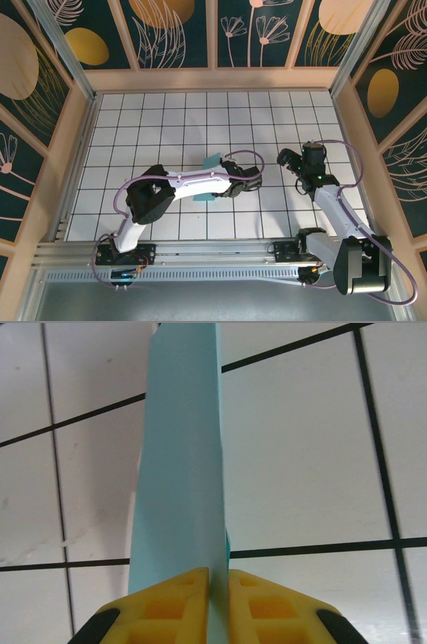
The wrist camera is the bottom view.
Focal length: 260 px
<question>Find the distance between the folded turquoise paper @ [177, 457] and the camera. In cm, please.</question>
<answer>~15.1 cm</answer>
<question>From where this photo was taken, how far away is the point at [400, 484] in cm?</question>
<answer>~11.3 cm</answer>
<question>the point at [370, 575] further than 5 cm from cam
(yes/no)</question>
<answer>yes</answer>
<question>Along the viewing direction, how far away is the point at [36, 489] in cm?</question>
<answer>~19.8 cm</answer>
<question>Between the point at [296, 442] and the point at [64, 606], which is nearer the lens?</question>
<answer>the point at [296, 442]</answer>
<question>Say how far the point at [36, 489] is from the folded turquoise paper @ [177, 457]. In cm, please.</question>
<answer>~12.5 cm</answer>
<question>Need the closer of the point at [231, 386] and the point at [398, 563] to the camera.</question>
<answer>the point at [398, 563]</answer>
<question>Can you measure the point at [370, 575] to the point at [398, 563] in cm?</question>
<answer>~1.2 cm</answer>
